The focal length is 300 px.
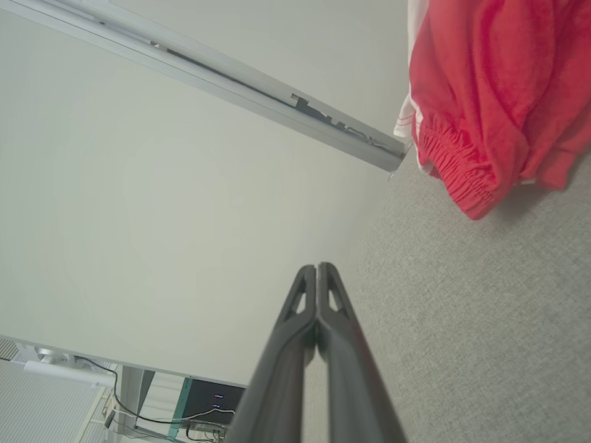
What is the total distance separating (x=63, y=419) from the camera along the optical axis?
69.24 inches

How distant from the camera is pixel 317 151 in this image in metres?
0.669

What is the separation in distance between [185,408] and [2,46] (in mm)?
1504

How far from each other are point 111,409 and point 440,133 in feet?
5.102

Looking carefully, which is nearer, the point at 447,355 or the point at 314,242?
the point at 447,355

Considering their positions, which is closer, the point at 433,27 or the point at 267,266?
the point at 433,27

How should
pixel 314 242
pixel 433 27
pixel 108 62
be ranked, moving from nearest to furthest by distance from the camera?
pixel 433 27 < pixel 108 62 < pixel 314 242

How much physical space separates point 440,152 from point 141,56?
619mm

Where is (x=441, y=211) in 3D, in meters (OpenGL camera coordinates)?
(0.116, 0.008, -0.237)

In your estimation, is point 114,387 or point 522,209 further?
point 114,387

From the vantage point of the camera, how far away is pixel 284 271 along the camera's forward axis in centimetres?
83.2

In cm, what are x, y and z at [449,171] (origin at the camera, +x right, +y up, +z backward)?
(9.0, 2.9, -17.4)

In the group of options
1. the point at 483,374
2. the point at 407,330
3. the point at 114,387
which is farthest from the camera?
the point at 114,387

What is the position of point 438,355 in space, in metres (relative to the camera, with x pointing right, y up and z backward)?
(0.093, -0.087, -0.185)

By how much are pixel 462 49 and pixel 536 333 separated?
6.17 inches

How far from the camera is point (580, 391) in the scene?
0.358 feet

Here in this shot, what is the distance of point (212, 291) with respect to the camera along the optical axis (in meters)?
0.862

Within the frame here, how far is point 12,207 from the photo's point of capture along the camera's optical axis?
2.401ft

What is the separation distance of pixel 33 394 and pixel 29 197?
184.6 cm

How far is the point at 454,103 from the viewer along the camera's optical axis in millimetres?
190

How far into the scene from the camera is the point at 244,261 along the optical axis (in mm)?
816

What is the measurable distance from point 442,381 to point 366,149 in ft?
1.823

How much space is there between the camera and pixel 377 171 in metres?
0.682
